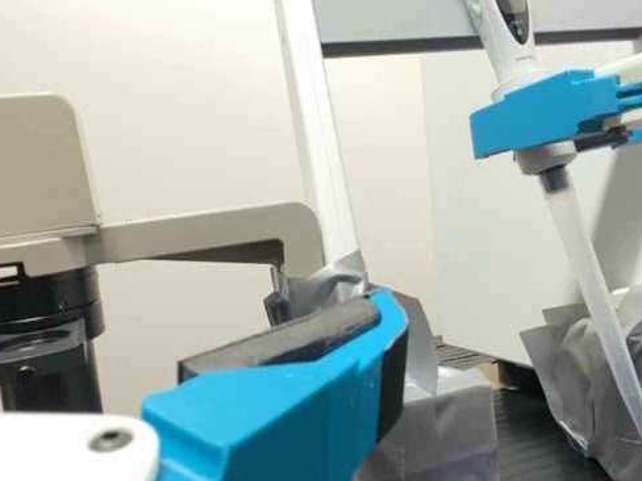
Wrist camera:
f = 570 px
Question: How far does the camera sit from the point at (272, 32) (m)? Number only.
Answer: 1.144

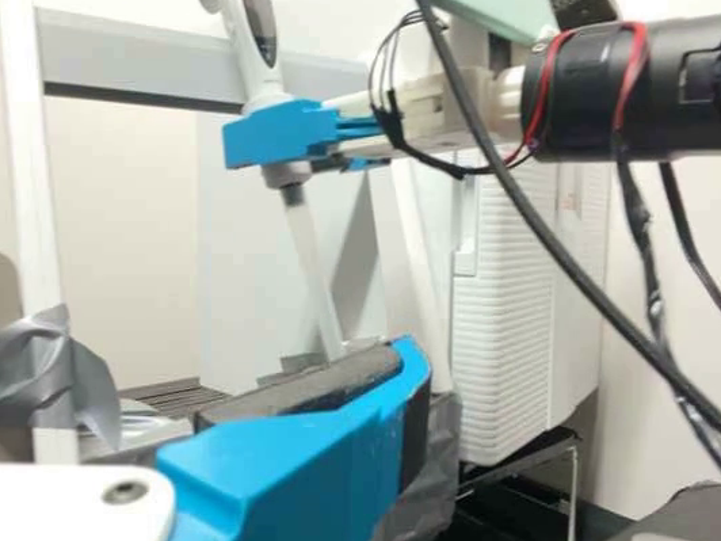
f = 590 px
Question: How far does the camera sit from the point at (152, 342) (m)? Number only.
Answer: 1.106

